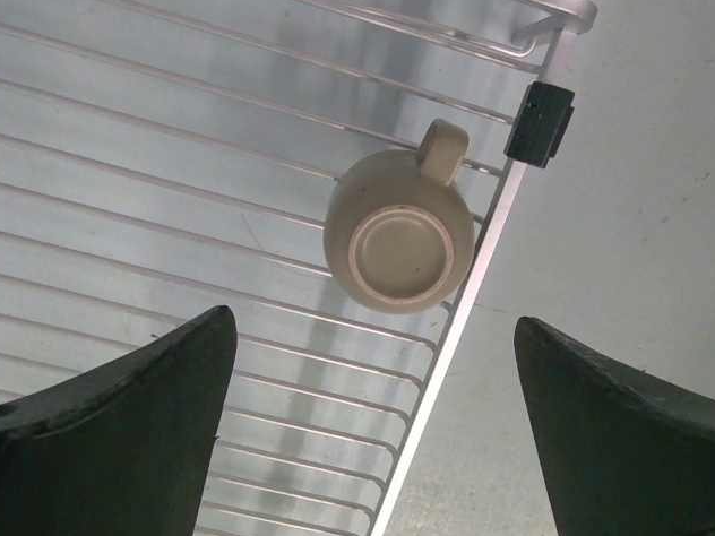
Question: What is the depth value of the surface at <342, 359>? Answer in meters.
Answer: Roughly 0.310 m

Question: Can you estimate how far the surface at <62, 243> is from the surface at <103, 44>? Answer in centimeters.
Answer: Roughly 11.6 cm

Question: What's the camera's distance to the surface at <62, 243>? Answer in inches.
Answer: Roughly 11.6 in

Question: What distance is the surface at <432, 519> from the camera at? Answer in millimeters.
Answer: Roughly 350 mm

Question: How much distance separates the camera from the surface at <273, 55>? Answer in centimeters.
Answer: Roughly 25.6 cm

